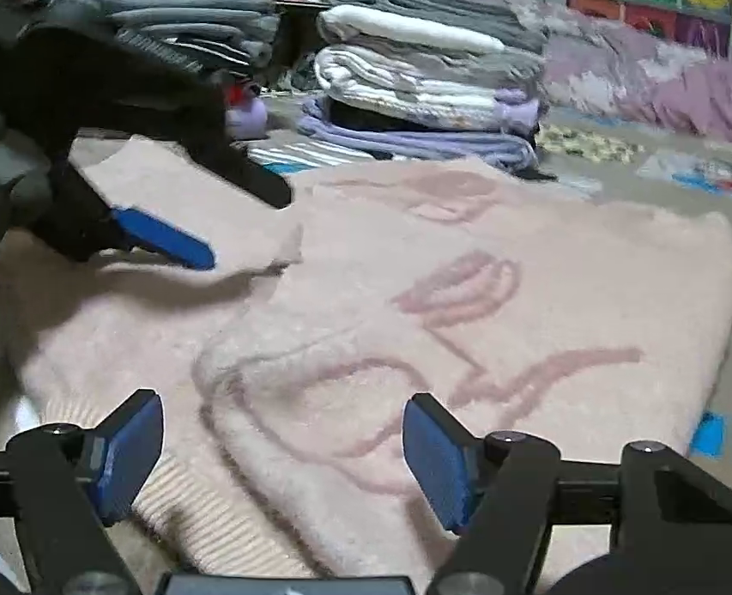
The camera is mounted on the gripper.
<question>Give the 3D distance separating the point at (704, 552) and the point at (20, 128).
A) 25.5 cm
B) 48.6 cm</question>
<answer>A</answer>
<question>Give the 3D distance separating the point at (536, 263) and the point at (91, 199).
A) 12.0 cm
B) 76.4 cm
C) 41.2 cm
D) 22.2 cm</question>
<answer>D</answer>
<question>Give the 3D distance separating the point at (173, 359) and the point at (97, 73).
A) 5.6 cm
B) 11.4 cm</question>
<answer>B</answer>
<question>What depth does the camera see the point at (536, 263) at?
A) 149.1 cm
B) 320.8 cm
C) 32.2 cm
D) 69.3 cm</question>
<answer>C</answer>
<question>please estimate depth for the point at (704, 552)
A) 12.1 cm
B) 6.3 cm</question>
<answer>B</answer>
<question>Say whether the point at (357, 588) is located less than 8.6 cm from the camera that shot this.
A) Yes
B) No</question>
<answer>A</answer>
